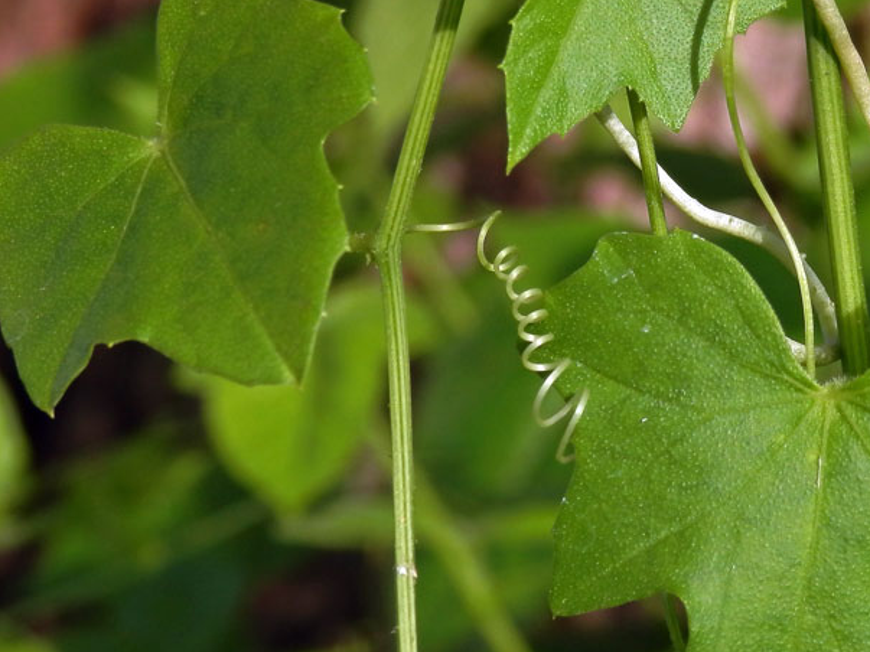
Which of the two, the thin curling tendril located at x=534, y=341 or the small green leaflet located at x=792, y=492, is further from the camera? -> thin curling tendril
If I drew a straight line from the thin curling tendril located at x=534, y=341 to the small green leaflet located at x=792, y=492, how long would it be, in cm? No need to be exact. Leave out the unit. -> 4
